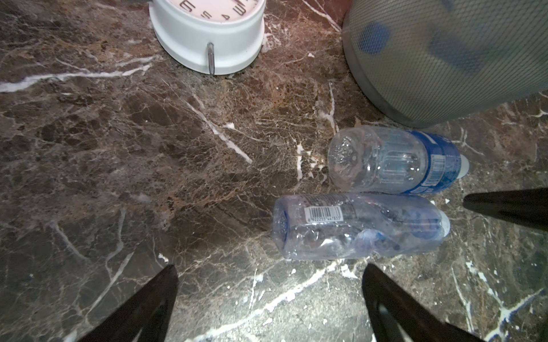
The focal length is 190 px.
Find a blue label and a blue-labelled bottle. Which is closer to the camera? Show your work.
Blue label: pixel (444, 156), depth ≈ 18.5 cm
Blue-labelled bottle: pixel (334, 226), depth ≈ 14.7 cm
Compare the depths: 14.7 < 18.5
Closer: blue-labelled bottle
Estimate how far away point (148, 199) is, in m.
0.17
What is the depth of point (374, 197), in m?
0.17
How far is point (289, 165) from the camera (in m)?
0.21
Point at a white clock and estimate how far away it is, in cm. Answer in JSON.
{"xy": [210, 33], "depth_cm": 16.1}
